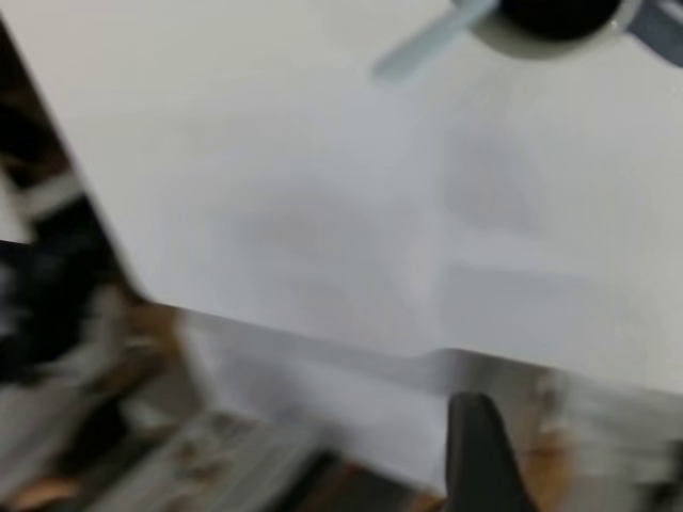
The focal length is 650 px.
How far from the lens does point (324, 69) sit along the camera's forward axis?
0.453 m

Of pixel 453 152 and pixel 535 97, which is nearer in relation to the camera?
pixel 535 97

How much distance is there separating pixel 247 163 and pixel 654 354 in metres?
0.344

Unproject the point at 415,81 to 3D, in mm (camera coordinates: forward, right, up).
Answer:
(416, 50, 116)

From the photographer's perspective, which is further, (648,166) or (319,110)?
(319,110)

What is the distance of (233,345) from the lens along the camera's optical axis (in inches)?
40.39

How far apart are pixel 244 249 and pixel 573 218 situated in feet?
1.055

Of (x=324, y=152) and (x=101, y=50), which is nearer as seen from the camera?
(x=324, y=152)

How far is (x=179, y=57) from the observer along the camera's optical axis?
20.97 inches

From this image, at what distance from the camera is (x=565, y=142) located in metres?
0.383

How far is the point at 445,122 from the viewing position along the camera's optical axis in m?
0.420

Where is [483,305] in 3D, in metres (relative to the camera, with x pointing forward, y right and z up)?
(0.488, 0.110, -0.032)

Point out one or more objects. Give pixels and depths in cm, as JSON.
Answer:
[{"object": "cup", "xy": [555, 21], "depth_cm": 28.1}]

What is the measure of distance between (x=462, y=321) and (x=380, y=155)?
147 millimetres

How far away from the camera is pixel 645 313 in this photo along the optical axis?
414 mm

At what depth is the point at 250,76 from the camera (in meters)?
0.498

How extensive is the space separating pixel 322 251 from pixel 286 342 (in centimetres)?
39.5

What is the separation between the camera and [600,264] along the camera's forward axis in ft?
1.357
